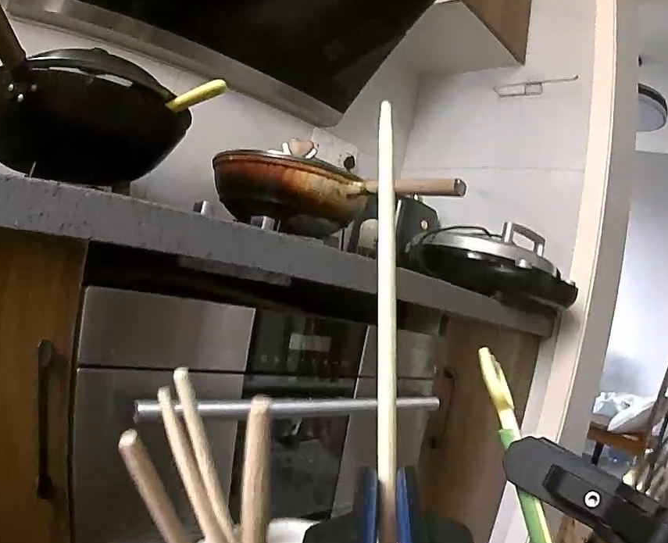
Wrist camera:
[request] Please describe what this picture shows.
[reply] The picture shows a kitchen with cookware on a grey countertop beneath a dark range hood, viewed from behind a gripper holding a pale, slender stick, with several more sticks in the foreground.
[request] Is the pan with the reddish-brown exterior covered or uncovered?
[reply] Covered with a lid.
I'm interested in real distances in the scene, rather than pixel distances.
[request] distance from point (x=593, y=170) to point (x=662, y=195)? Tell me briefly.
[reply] Roughly 107.3 inches in a straight line.
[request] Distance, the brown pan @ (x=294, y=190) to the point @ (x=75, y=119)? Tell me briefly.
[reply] About 15.7 inches.
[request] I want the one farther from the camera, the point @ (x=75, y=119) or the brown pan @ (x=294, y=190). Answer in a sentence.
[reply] It's the brown pan.
